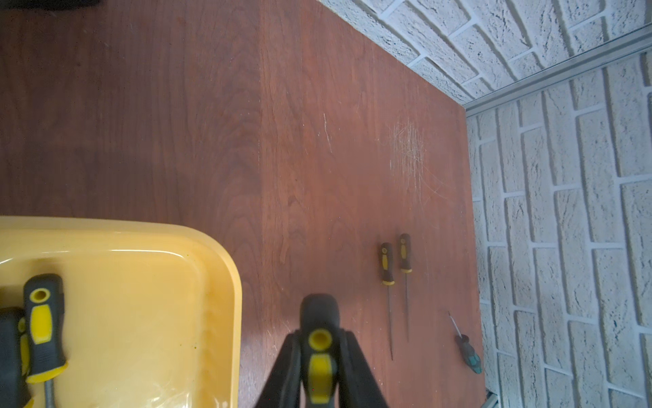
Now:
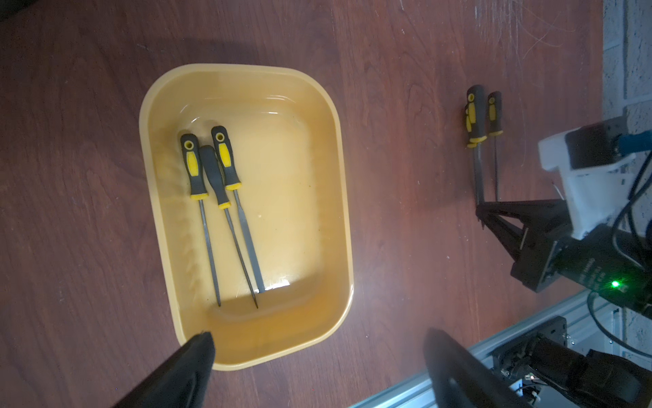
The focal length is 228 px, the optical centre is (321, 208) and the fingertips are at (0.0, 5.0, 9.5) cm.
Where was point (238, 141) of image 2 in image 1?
[89, 289]
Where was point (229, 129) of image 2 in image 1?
[71, 274]
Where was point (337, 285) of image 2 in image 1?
out of view
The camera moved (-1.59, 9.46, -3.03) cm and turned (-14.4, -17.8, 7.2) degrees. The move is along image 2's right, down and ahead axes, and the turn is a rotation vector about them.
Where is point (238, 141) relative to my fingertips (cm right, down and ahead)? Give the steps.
In image 1: (89, 289)
Lens distortion: small, but non-square pixels can throw off triangulation
Depth ≈ 25.4 cm
Right of the camera ≈ -9.2 cm
Down from the camera ≈ -6.9 cm
Offset = (right, down, depth) − fingertips = (-9.2, -6.9, 25.4) − (0.0, 5.0, 9.5) = (-9.2, -11.9, 15.9) cm
Between the fingers? no
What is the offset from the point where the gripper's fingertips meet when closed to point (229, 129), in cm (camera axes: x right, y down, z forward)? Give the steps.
In image 1: (71, 274)
Lens distortion: small, but non-square pixels can throw off triangulation
Depth ≈ 25.0 cm
Right of the camera ≈ -10.1 cm
Down from the camera ≈ -8.1 cm
Offset = (right, down, depth) − fingertips = (-10.1, -8.1, 25.0) − (0.0, 5.0, 9.5) = (-10.1, -13.1, 15.5) cm
Between the fingers? no
